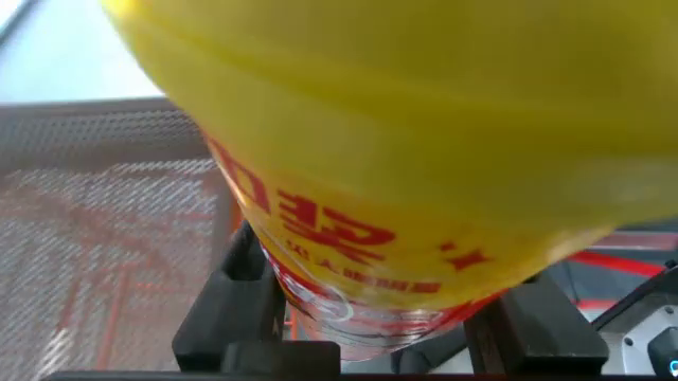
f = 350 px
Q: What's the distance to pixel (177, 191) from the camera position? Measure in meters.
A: Approximately 0.412 m
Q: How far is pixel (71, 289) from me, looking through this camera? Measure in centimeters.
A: Approximately 36.7 cm
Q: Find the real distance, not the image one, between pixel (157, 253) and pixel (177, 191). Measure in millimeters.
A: Approximately 76 mm
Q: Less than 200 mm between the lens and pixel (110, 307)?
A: No
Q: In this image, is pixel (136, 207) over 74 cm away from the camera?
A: No
